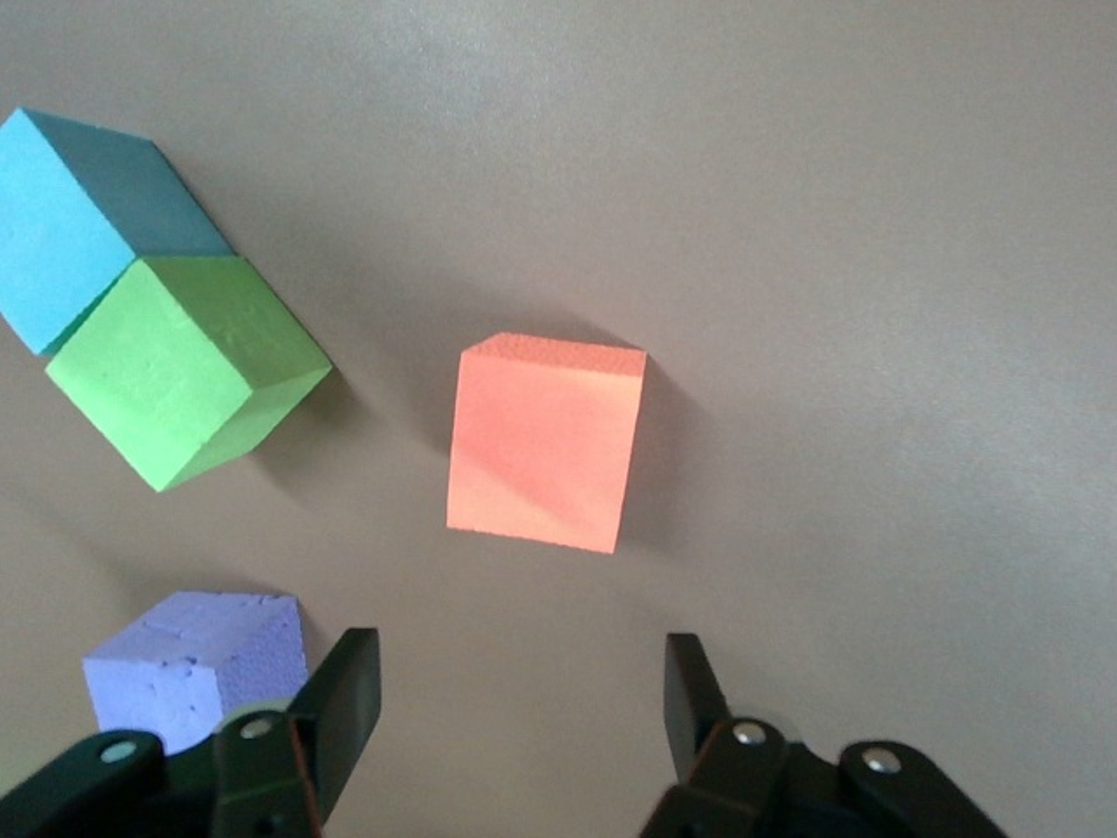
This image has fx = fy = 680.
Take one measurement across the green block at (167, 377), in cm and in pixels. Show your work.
Real size ≈ 8.3 cm
Edges: (106, 435), (267, 286)
Size in the image = √((267 - 106)² + (435 - 286)²) = 219 px
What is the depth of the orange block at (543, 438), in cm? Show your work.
Real size ≈ 6.0 cm
Edges: (454, 424), (631, 452)
Size in the image = √((631 - 454)² + (452 - 424)²) = 179 px
Depth = focal length · real size / size in the image = 680 · 6.0 / 179 = 22.8 cm
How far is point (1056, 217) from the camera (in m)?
0.239
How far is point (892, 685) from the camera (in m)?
0.289
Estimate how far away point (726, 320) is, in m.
0.263
